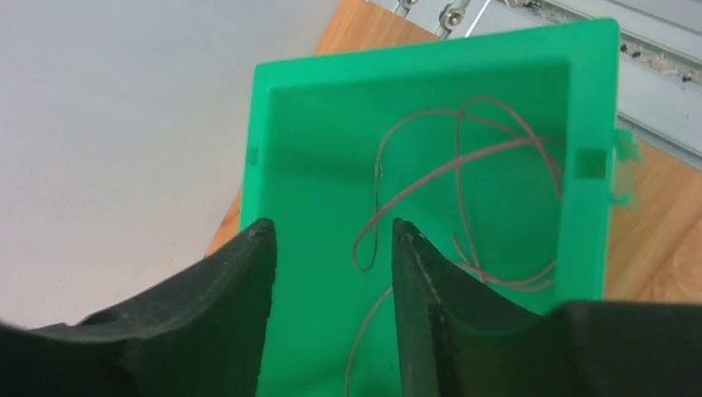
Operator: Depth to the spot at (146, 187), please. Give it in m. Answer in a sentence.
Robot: From where the picture was taken, the spot at (146, 187) is about 0.243m away.
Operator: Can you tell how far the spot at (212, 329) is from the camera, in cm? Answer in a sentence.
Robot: Seen from the camera, the spot at (212, 329) lies at a depth of 8.0cm.
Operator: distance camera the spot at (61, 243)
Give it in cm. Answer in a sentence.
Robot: The spot at (61, 243) sits 22.9cm from the camera.
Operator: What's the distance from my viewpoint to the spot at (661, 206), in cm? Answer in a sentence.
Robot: The spot at (661, 206) lies at roughly 17.0cm from the camera.
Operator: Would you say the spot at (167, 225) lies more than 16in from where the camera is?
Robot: No
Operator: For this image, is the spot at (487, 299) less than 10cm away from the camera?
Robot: Yes
